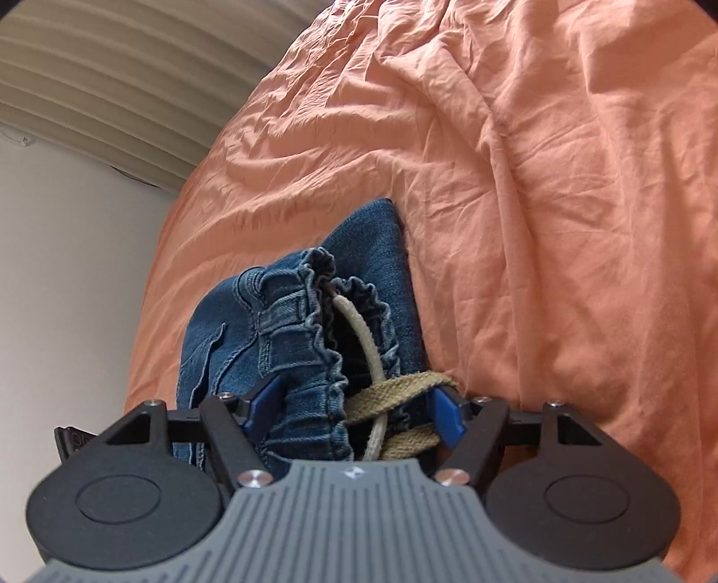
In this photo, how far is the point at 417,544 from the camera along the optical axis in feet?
0.131

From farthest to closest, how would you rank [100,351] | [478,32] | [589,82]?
[100,351]
[478,32]
[589,82]

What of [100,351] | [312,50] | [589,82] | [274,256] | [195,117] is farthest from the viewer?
[195,117]

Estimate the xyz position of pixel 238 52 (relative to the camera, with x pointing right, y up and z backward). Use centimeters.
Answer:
(-50.5, 108.0, -110.7)

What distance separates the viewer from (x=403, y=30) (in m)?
0.258

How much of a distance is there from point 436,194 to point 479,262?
0.180 ft

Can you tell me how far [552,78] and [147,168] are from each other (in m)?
2.028

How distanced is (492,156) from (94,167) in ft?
7.060

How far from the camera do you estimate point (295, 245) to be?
0.986 ft

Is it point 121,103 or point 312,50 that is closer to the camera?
point 312,50

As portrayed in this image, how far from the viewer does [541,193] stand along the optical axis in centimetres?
13.3

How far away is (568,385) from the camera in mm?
98

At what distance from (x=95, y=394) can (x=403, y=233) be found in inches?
59.27

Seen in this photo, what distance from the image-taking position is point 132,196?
1558 millimetres

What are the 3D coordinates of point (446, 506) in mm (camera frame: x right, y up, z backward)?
(16, -36, -47)

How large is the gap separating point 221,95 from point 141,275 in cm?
97.3

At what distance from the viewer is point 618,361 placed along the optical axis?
0.086 meters

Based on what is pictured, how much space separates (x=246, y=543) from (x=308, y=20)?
1551 mm

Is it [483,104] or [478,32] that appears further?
[478,32]

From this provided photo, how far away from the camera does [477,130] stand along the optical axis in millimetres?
156

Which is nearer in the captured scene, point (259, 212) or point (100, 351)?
point (259, 212)

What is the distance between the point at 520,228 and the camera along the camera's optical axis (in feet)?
0.423

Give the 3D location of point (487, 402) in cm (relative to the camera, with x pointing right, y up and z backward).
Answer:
(4.0, -3.1, -9.0)
